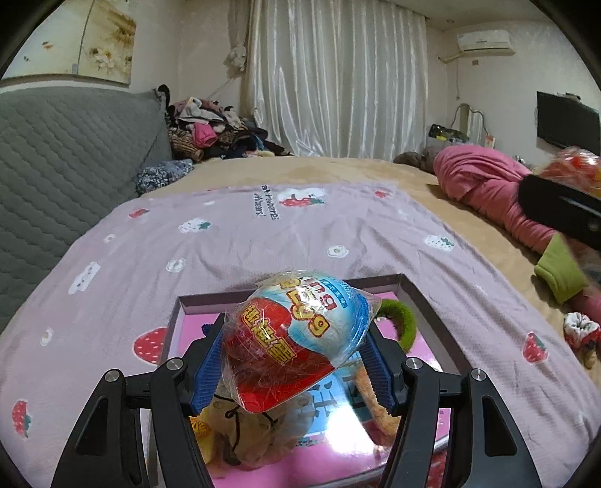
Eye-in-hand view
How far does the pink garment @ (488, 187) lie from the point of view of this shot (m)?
The pink garment @ (488, 187) sits about 0.546 meters away.

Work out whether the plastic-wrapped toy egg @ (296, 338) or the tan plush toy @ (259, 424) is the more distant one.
The tan plush toy lies farther out.

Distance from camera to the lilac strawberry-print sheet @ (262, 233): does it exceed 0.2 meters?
Yes

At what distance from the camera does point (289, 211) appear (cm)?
About 54.2 centimeters from the camera.

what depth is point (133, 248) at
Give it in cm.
Around 39.0 centimeters.

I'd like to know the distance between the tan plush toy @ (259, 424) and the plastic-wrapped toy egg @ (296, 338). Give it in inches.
Around 4.0 inches.

